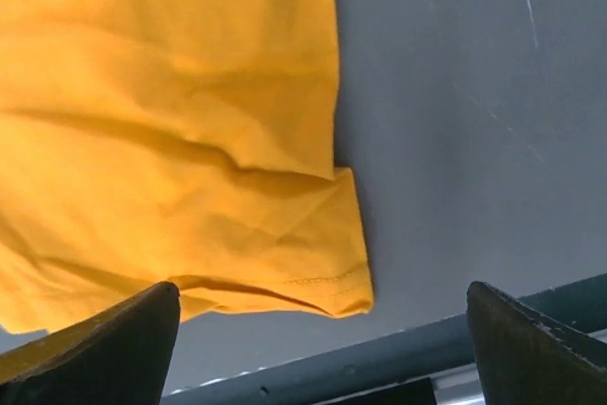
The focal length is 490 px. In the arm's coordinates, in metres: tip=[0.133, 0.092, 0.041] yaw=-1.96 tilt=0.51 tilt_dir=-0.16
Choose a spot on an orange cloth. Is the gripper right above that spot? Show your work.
Orange cloth: pixel (139, 73)
Where the gripper would land: (333, 252)
Gap right in the picture ≈ -0.063 m
Gap up in the picture ≈ 0.062 m
Picture right, in the arm's axes = (cos(yaw), sin(yaw)) = (cos(-1.96), sin(-1.96)) = (-0.379, -0.925)
Picture up, in the arm's axes = (-sin(yaw), cos(yaw)) = (0.925, -0.379)
Move = gap right × picture right + gap up × picture up = -0.063 × (-0.379, -0.925) + 0.062 × (0.925, -0.379) = (0.081, 0.035) m
New position = tip + move = (0.133, 0.092) + (0.081, 0.035) = (0.214, 0.127) m
Distance to move = √(0.081² + 0.035²) = 0.088 m
Lined up (within 0.02 m)? 0.088 ≥ 0.02, so no
